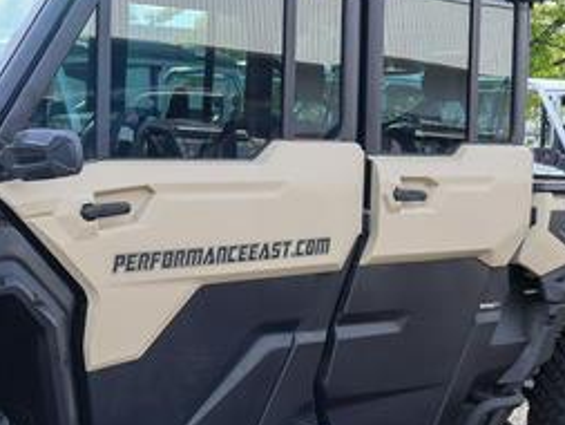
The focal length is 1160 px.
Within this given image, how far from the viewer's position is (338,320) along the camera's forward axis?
438 cm

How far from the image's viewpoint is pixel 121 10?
3.78 metres

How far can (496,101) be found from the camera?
4.89 metres

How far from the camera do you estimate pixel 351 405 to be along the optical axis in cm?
451

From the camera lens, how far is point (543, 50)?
14631 mm

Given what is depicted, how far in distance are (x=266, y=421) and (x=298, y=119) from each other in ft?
3.61

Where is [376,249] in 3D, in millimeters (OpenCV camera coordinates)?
(342, 138, 4353)

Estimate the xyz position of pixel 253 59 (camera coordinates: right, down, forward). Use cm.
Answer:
(-11, -54, 410)

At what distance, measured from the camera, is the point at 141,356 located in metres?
3.84

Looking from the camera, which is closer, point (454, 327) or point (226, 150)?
point (226, 150)

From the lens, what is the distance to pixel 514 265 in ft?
16.4

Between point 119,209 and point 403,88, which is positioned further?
point 403,88

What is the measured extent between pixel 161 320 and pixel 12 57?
1001 millimetres

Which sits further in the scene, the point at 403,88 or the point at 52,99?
the point at 403,88

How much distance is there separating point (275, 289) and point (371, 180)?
572 mm

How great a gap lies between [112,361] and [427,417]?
1582mm

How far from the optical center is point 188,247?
385 centimetres

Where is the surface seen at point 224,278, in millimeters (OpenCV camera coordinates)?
(-200, 226, 3978)

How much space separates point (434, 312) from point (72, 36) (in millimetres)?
1875

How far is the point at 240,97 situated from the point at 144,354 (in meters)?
0.96

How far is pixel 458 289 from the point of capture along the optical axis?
15.5ft
